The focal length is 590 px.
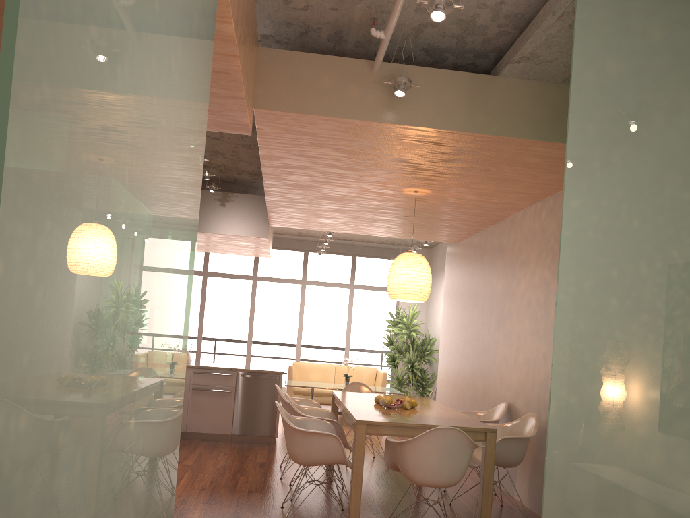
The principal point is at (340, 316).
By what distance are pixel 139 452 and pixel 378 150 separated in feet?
11.6

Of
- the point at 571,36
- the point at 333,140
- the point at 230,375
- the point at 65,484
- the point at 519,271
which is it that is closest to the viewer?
the point at 65,484

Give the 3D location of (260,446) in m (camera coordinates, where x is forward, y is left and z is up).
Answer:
(7.08, 0.96, -1.55)

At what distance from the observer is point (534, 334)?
17.9 feet

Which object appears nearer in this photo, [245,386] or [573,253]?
[573,253]

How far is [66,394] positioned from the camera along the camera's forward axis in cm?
84

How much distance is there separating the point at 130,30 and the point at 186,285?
0.87 metres

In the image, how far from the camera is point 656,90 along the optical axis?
2930mm

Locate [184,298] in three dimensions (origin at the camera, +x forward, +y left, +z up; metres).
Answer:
(1.78, 0.46, 0.05)

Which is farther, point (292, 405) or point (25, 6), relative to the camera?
point (292, 405)

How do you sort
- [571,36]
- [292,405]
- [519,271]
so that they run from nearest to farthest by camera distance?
[571,36], [292,405], [519,271]

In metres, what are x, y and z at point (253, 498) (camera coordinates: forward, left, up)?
(4.92, 0.72, -1.50)

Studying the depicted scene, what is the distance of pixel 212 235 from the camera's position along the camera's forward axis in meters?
8.08

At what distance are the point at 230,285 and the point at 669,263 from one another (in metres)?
10.2

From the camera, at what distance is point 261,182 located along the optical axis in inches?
321

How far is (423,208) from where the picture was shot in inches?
247

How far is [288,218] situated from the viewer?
24.2ft

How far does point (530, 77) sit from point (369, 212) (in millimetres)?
2933

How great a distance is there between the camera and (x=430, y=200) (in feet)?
19.3

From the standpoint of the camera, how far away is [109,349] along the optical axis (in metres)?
1.04

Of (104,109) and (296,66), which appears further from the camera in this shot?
(296,66)

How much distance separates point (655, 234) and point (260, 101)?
2434 mm

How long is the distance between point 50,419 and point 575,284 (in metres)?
2.58
